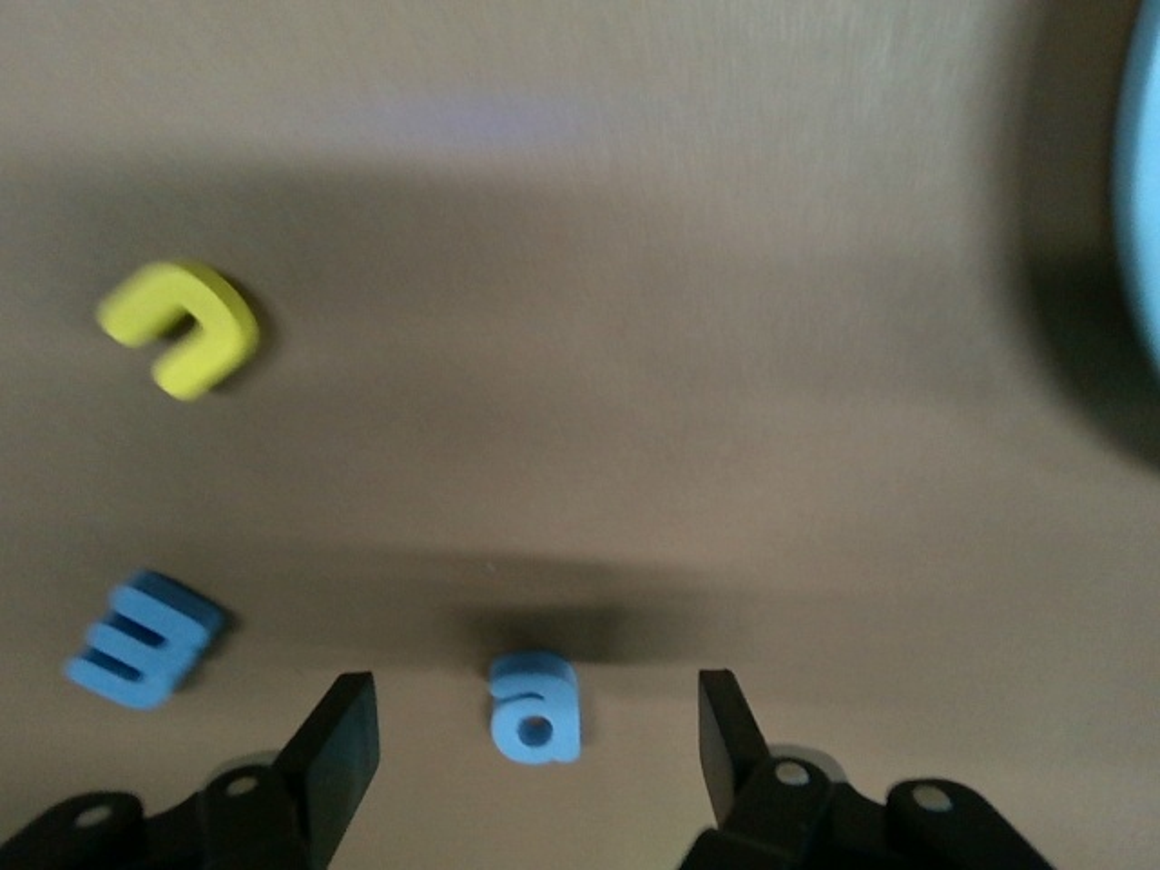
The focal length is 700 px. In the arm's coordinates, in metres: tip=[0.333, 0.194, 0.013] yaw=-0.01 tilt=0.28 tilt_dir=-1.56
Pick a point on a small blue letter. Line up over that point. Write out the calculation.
Small blue letter: pixel (535, 705)
Spot straight below the gripper: (541, 635)
Error right in the picture ~ -0.002 m
Error up in the picture ~ -0.019 m
Picture right, in the arm's axes = (cos(yaw), sin(yaw)) = (cos(-0.01), sin(-0.01)) = (1.000, -0.010)
Picture up, in the arm's axes = (-sin(yaw), cos(yaw)) = (0.010, 1.000)
Move = error right * picture right + error up * picture up = -0.002 * (1.000, -0.010) + (-0.019) * (0.010, 1.000) = (-0.002, -0.019) m
Target = tip + move = (0.333, 0.194) + (-0.002, -0.019) = (0.331, 0.175) m
Length of the move = sqrt((-0.002)**2 + (-0.019)**2) = 0.019 m
Already lined up (within 0.02 m)? 0.019 < 0.02, so yes
